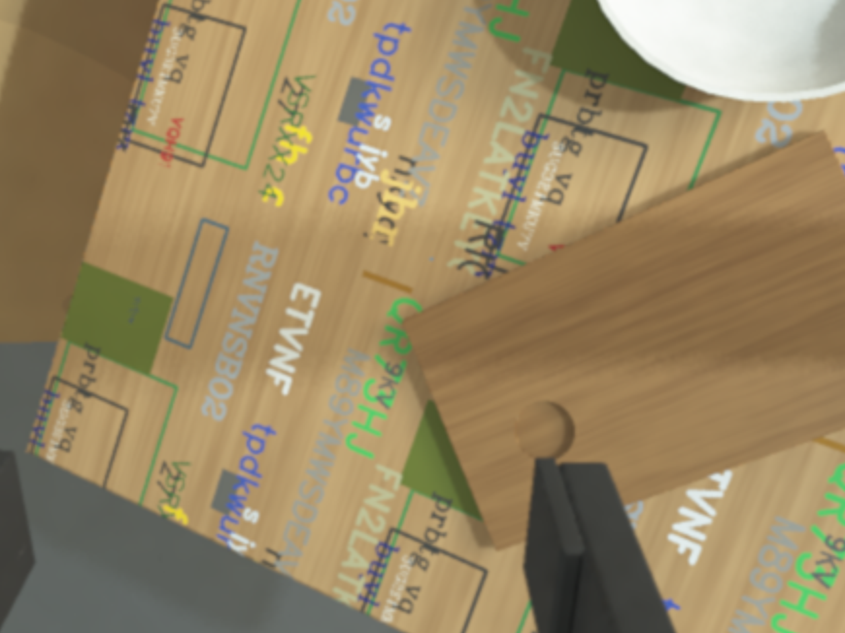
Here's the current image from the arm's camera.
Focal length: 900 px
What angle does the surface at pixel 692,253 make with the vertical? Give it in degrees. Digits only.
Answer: 90
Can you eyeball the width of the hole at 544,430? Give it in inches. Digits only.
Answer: 1.1
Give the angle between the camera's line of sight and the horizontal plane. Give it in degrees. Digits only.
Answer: 75
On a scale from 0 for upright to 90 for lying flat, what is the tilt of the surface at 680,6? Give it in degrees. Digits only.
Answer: 55
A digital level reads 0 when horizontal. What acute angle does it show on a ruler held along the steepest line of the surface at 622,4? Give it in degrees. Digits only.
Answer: 59
